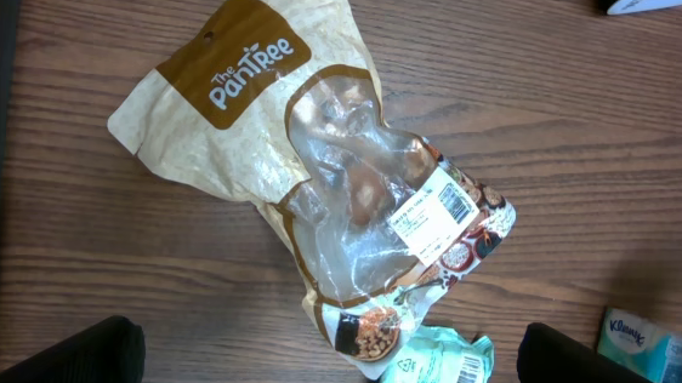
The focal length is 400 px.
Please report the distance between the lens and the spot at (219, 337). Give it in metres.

0.248

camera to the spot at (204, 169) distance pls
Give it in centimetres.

20.8

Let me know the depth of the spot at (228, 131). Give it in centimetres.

19.7

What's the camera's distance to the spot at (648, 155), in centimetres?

30.8

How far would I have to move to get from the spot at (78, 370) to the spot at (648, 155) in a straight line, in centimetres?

37.6

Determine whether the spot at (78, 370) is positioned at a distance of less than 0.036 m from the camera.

No.

